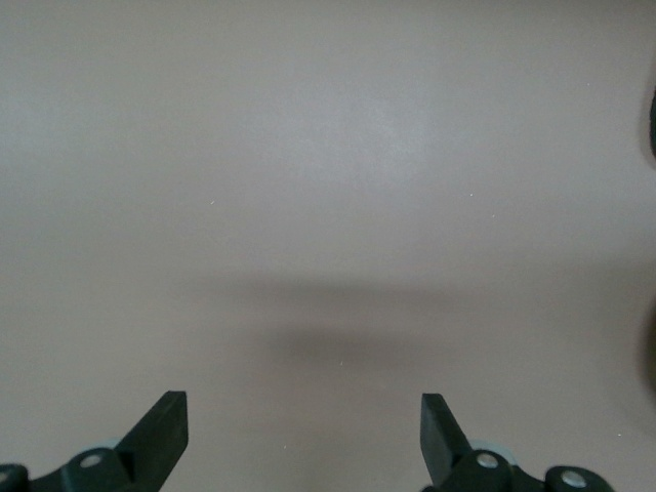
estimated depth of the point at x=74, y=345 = 567 millimetres
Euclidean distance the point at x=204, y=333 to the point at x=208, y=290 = 62 millimetres
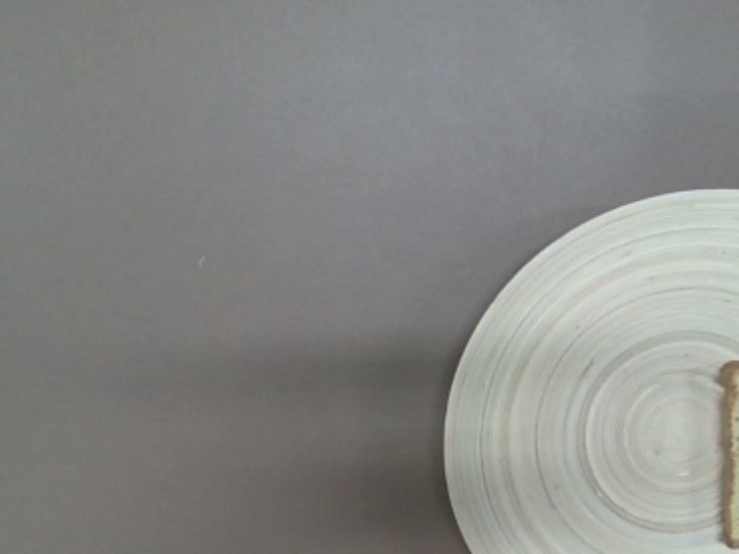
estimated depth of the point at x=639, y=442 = 471 millimetres
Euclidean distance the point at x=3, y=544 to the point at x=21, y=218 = 221 millimetres
